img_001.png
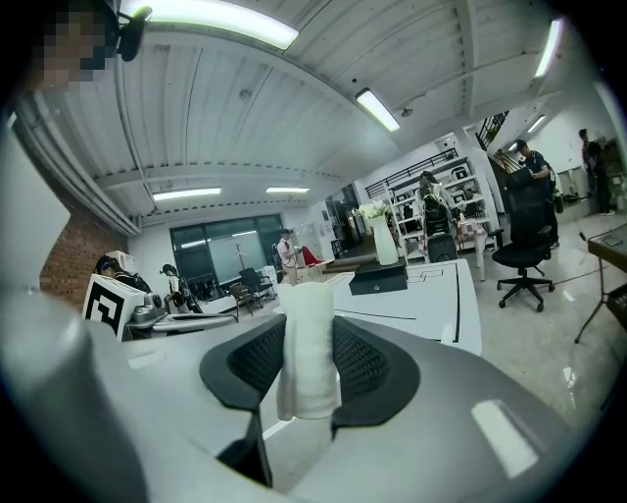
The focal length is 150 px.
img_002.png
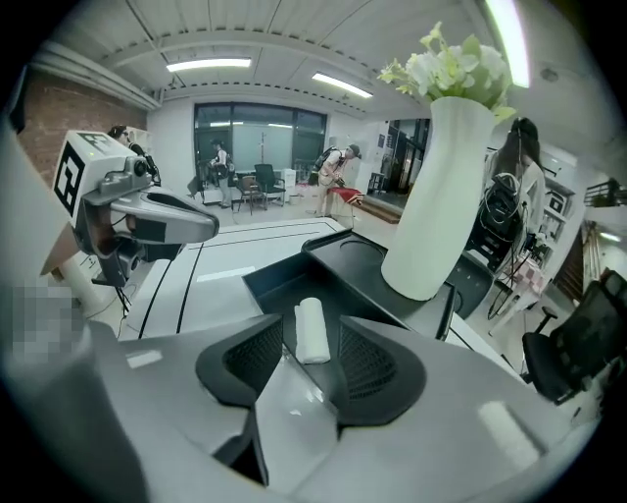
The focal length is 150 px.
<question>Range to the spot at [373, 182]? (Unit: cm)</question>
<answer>Close to 456 cm.</answer>
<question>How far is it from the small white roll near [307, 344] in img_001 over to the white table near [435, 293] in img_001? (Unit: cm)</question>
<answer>Just about 51 cm.</answer>
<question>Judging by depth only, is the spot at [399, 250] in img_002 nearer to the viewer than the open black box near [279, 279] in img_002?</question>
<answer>Yes</answer>
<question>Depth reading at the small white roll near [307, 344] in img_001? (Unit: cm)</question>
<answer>The depth is 9 cm.</answer>
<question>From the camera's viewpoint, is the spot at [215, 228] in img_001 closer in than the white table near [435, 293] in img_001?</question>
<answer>No</answer>
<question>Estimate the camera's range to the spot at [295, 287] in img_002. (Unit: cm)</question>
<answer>Depth: 26 cm.</answer>
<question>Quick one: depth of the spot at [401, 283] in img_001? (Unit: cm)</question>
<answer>51 cm, roughly.</answer>
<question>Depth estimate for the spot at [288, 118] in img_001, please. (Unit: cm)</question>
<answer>It's roughly 175 cm from the lens.</answer>
